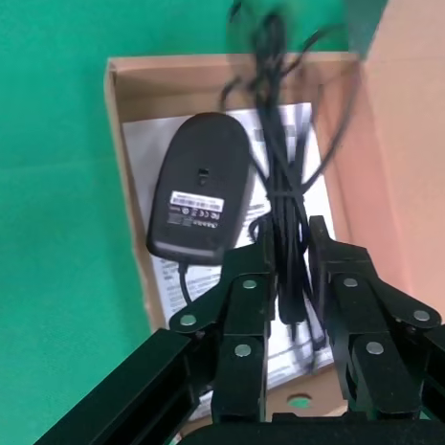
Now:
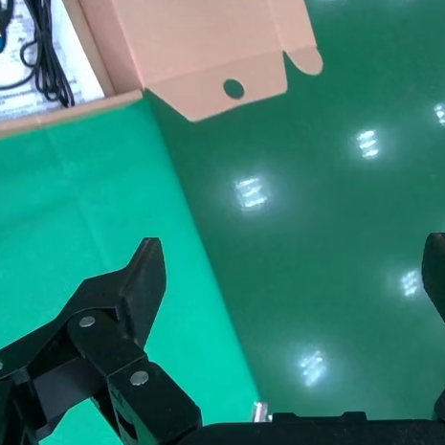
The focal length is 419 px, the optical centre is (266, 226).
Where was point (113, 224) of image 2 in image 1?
out of view
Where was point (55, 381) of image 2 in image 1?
on the gripper
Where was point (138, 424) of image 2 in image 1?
on the gripper
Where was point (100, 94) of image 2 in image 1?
hidden
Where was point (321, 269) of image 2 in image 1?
out of view
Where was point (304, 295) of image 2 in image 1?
out of view
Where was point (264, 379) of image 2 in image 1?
out of view
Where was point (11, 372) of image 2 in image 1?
on the gripper
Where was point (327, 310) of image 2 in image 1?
out of view
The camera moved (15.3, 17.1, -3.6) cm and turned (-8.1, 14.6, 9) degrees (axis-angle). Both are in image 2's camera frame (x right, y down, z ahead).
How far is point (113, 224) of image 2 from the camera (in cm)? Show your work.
In image 1: out of view, so can't triangulate
Depth ≈ 41.1 cm
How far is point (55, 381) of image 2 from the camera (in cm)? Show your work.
In image 1: it moves with the camera, so can't triangulate
Depth ≈ 9.5 cm
